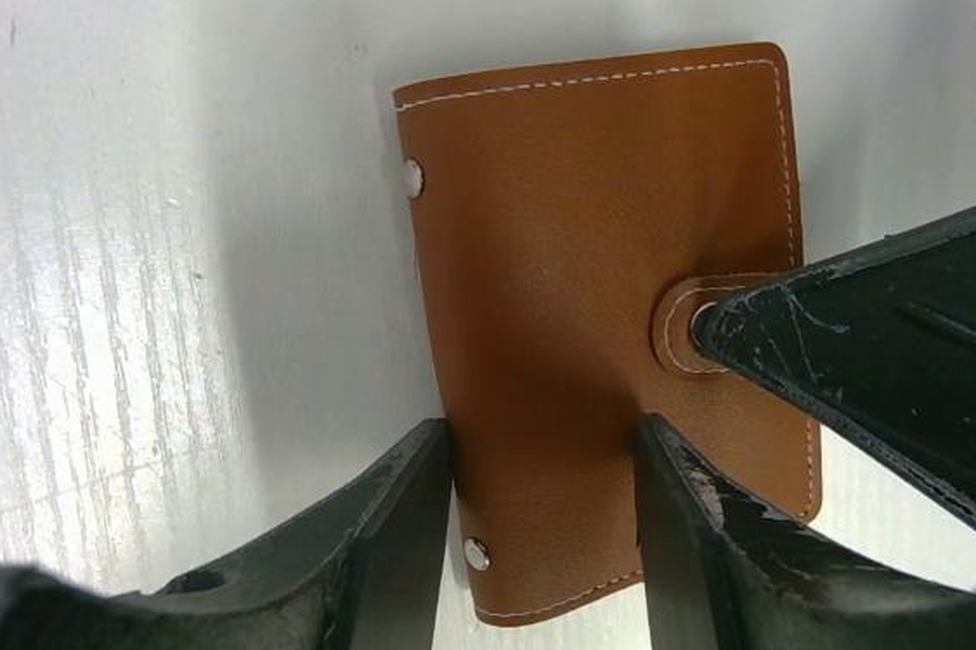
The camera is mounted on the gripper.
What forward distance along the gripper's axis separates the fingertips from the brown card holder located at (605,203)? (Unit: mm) 26 mm
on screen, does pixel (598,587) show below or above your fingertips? below
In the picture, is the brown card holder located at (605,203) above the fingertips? yes
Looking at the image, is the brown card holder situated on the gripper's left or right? right
